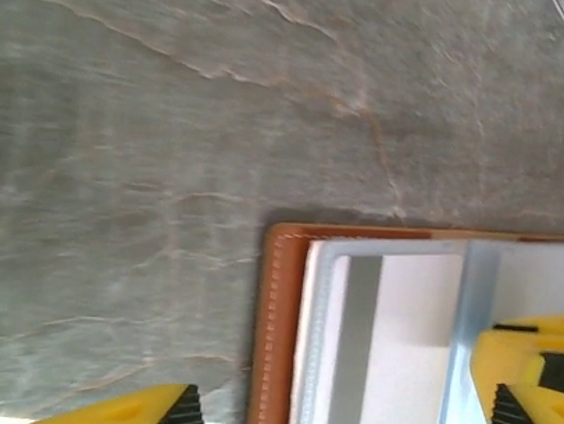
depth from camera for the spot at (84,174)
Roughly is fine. About 13 centimetres.
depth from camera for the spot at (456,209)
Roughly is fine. About 19 centimetres.
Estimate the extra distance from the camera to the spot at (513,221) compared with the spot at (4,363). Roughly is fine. About 6 centimetres.
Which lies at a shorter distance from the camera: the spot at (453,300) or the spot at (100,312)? The spot at (100,312).
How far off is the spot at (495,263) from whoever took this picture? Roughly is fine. About 18 centimetres.
